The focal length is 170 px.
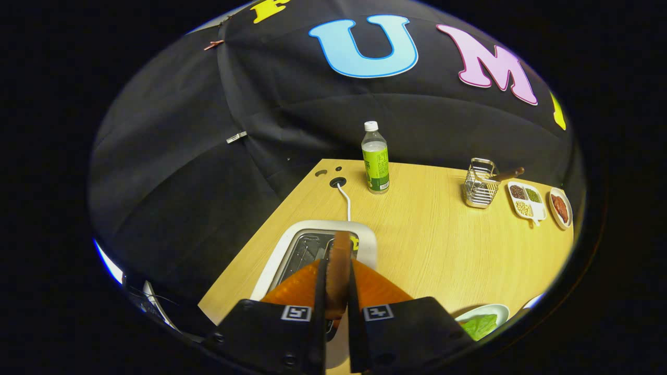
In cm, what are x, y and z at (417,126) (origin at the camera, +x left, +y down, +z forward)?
(-25.5, -25.1, 46.7)

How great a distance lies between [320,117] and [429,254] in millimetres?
615

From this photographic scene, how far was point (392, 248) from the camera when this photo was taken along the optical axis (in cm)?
32.5

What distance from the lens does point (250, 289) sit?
292 mm

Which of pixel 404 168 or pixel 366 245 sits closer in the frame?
pixel 366 245

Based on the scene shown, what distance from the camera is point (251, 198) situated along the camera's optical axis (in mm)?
799

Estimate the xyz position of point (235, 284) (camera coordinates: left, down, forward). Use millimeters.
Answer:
(251, 252, 304)

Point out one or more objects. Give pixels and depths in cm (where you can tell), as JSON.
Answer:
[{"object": "wooden table", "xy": [443, 250], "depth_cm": 28.5}, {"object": "green-labelled water bottle", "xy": [376, 159]}, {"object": "wire basket", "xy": [480, 185]}, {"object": "white plate", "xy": [493, 311]}, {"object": "white toaster", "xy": [308, 245], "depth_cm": 19.4}, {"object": "white cord", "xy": [346, 200]}]

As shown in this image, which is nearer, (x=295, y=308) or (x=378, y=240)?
(x=295, y=308)

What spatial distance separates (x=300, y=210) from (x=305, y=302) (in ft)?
1.367

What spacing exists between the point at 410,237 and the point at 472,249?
0.149 m

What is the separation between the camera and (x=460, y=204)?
0.359 meters

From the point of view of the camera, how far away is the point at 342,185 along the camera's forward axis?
0.537 metres

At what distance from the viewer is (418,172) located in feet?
1.652

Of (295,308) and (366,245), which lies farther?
(366,245)

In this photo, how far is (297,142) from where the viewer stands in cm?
72.5

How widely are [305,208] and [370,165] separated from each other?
22.9 centimetres

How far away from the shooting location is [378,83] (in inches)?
16.00
